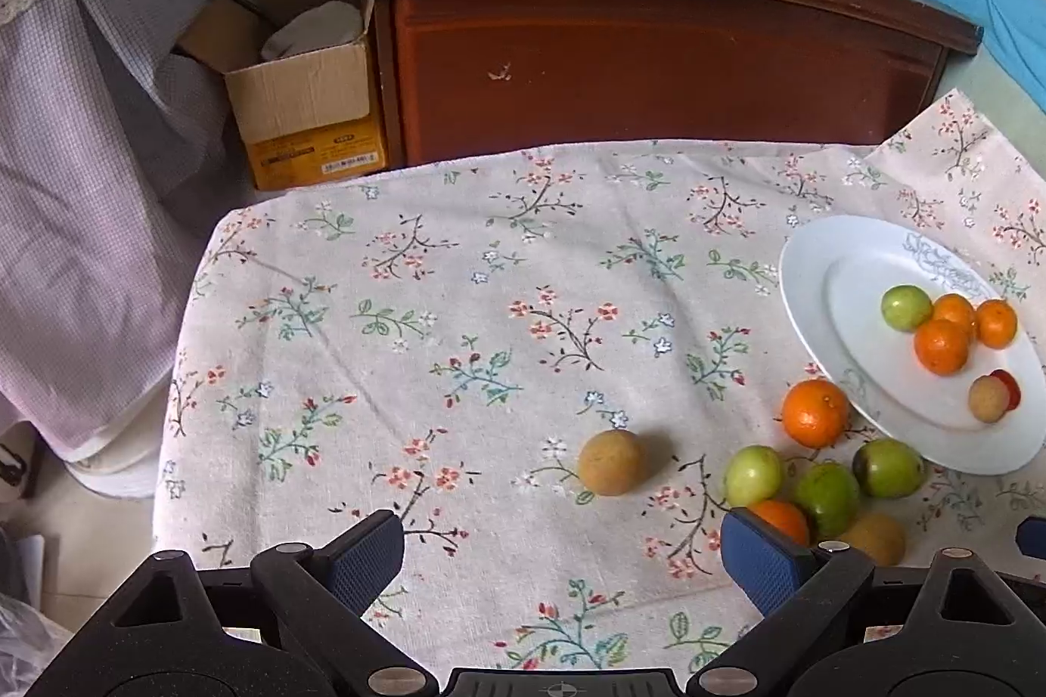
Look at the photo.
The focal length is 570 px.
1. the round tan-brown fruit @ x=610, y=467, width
2.7 cm
